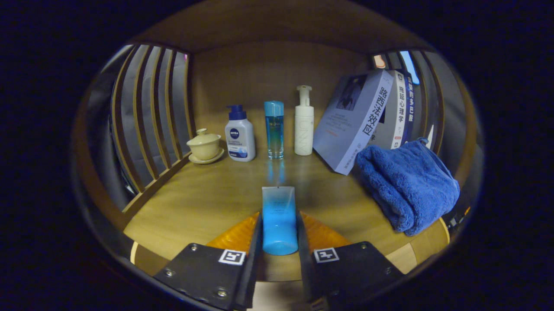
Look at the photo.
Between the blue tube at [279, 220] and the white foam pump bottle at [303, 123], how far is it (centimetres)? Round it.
Straight line: 25 cm.
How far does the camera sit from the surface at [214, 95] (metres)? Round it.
About 0.30 m.
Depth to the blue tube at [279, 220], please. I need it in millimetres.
120 mm.
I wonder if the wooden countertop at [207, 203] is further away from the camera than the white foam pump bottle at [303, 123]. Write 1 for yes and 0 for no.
0
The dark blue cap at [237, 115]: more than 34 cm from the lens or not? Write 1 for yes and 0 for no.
0
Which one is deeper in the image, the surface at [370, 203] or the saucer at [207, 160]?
The saucer at [207, 160] is further away.
